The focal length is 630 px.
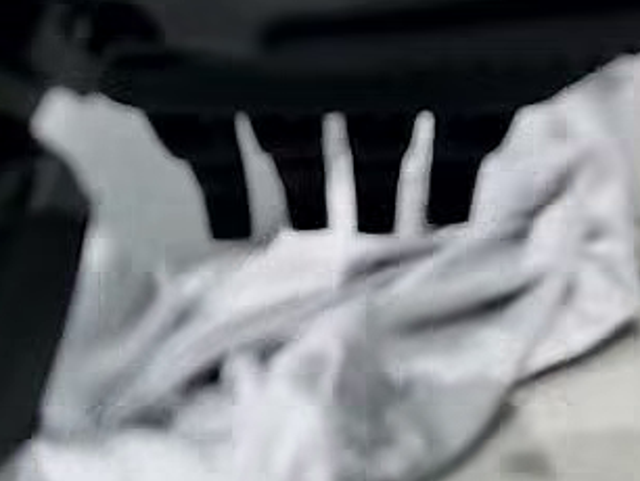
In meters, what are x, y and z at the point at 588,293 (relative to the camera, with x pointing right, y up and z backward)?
(0.133, -0.026, -0.303)

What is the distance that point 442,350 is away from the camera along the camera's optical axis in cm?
31.4

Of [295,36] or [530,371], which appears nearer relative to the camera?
[295,36]

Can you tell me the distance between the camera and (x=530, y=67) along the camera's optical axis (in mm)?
71

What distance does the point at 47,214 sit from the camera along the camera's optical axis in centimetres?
7.5

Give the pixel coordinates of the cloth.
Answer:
[346,364]

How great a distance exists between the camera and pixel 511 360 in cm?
29.0

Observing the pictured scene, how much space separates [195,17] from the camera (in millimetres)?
64

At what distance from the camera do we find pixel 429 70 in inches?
2.75

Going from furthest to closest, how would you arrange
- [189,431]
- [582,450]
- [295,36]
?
[189,431], [582,450], [295,36]

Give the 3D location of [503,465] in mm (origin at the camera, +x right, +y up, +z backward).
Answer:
(75, -92, -251)

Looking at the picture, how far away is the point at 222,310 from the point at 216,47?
36.3cm

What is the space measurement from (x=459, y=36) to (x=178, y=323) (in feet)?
1.245

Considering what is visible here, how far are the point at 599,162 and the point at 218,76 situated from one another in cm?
35.3

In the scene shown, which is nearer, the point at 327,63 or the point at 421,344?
the point at 327,63

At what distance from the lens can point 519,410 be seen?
0.267 meters

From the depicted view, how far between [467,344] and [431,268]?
6.8 centimetres

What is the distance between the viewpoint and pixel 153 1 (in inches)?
2.49
